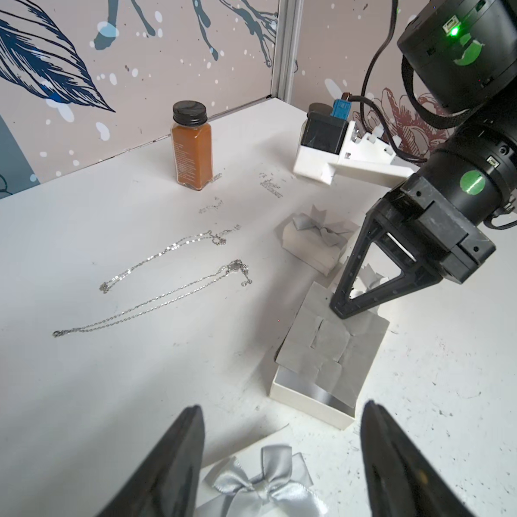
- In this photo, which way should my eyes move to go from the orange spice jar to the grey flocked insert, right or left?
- Right.
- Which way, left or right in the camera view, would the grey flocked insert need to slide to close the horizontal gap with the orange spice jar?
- Left.
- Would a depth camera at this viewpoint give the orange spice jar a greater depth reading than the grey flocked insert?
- Yes.
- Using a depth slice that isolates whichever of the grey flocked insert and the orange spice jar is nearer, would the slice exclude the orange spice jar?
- Yes.
